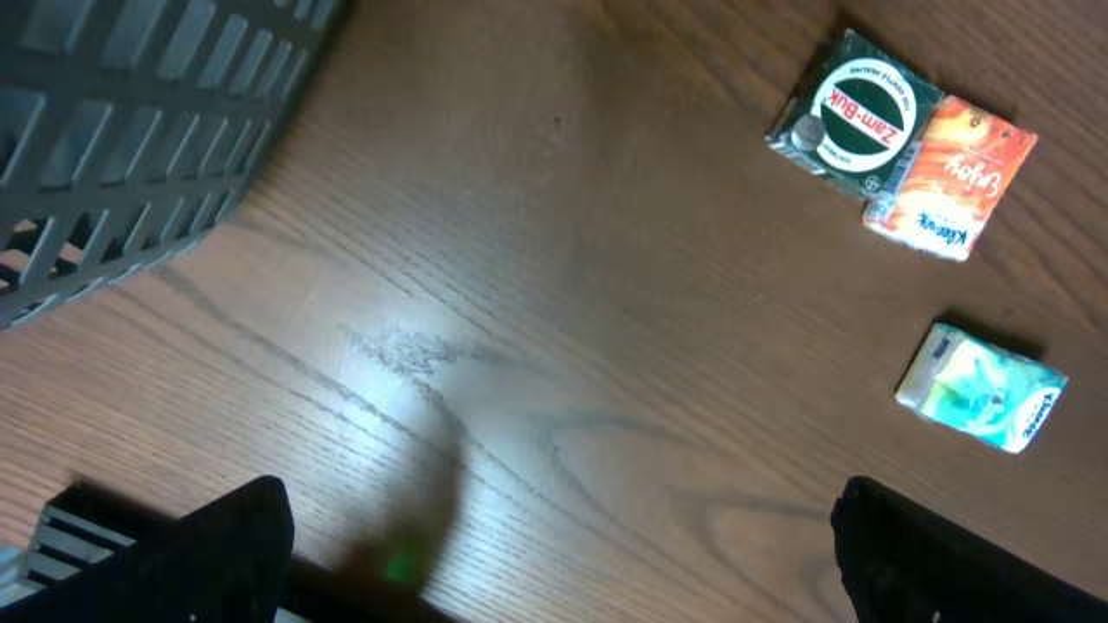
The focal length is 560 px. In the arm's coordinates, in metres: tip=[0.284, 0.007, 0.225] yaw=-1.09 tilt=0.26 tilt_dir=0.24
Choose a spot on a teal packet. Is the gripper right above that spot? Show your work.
Teal packet: pixel (975, 388)
Where the gripper would land: (531, 288)
Offset right in the picture ~ 0.253 m
Offset up in the picture ~ -0.052 m
Picture right, in the arm's axes = (cos(yaw), sin(yaw)) = (cos(-1.09), sin(-1.09)) = (0.462, -0.887)
Picture up, in the arm's axes = (-sin(yaw), cos(yaw)) = (0.887, 0.462)
Move = offset right * picture right + offset up * picture up = 0.253 * (0.462, -0.887) + (-0.052) * (0.887, 0.462) = (0.071, -0.248) m
New position = tip + move = (0.284, 0.007) + (0.071, -0.248) = (0.355, -0.241) m
Length of the move = sqrt(0.071**2 + (-0.248)**2) = 0.258 m
Lined up (within 0.02 m)? 0.258 >= 0.02, so no
